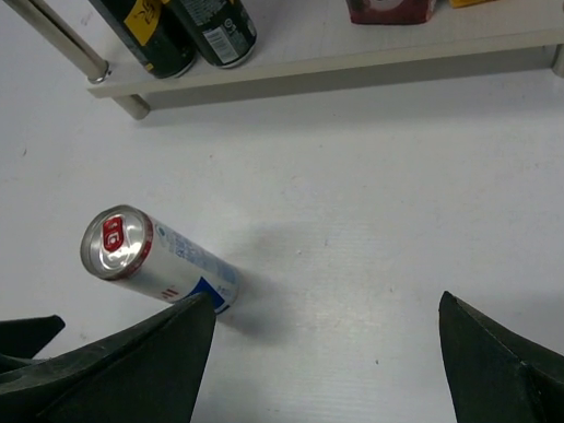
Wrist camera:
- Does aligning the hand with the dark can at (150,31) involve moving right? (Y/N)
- N
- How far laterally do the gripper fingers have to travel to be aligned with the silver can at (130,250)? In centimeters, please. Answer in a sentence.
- Seen from the wrist camera, the silver can at (130,250) is offset from the fingertips by 13.2 cm to the left.
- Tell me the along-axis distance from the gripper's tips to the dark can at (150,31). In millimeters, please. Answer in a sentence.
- The approach depth from the fingertips to the dark can at (150,31) is about 302 mm.
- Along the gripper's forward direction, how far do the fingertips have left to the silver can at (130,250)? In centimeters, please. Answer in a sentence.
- Along the tool axis, the silver can at (130,250) sits beyond the tool tip by 9.7 cm.
